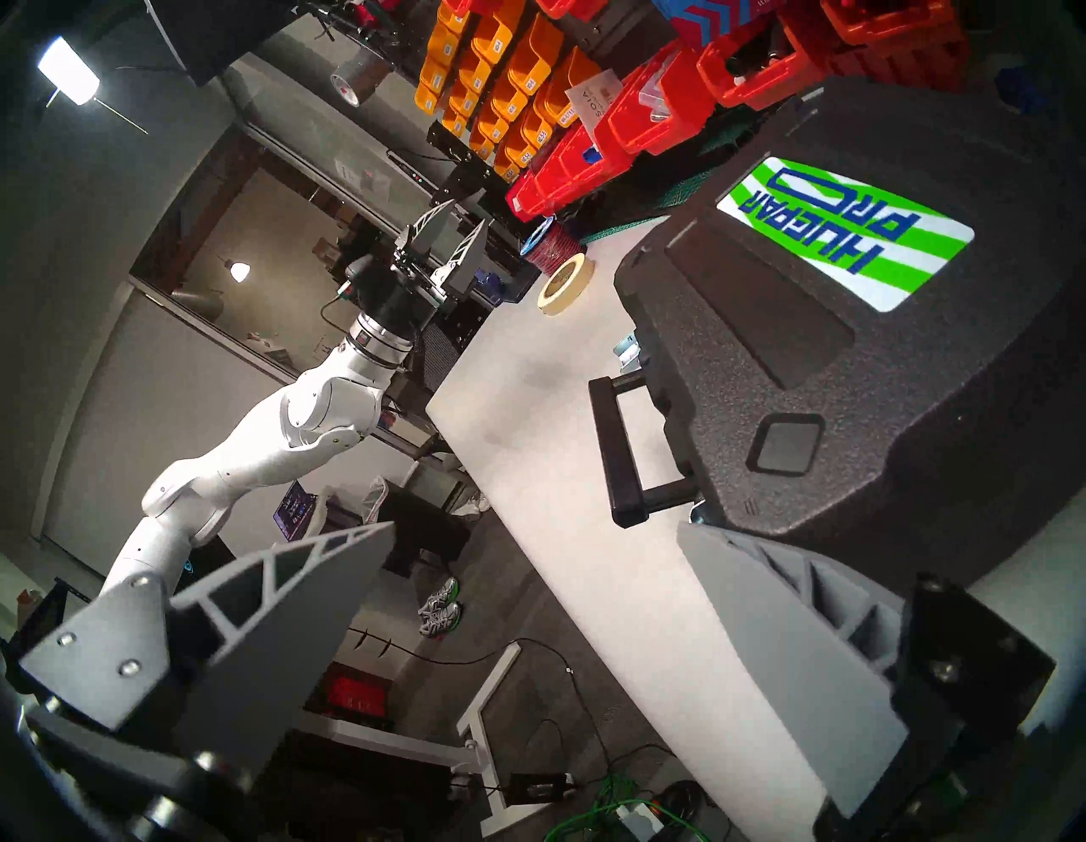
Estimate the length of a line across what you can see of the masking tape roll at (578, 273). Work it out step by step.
Actual size ≈ 11.2 cm
Opposite edges: (542, 311), (589, 259)
Size in pixels = √((589 - 542)² + (311 - 259)²) = 70 px
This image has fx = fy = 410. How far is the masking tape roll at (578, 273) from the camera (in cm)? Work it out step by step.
Distance = focal length · actual size / size in pixels = 410 · 11.2 / 70 = 65.6 cm
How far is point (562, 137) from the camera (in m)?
0.679
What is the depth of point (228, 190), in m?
4.337
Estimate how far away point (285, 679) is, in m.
0.062
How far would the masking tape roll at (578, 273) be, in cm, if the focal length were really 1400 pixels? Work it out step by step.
Distance = focal length · actual size / size in pixels = 1400 · 11.2 / 70 = 224.0 cm
